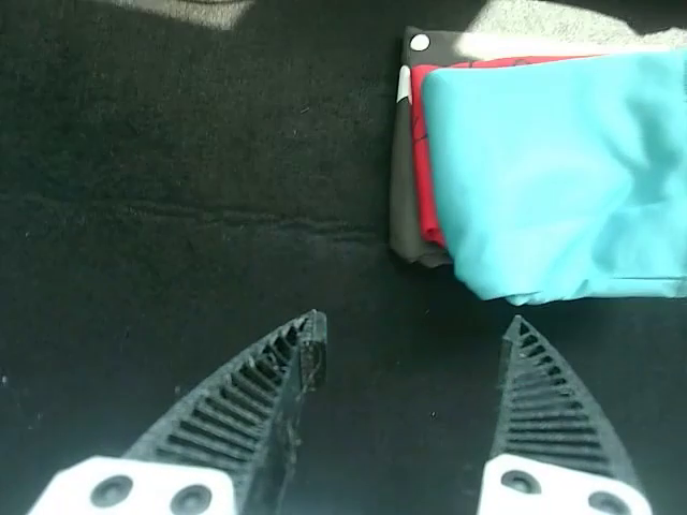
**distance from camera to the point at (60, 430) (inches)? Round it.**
11 inches

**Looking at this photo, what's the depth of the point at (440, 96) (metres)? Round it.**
0.27 metres

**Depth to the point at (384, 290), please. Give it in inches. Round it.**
12 inches

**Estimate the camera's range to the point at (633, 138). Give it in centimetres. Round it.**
27 centimetres

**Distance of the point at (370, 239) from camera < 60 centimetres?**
yes

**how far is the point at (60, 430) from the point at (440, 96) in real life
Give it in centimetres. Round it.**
29 centimetres

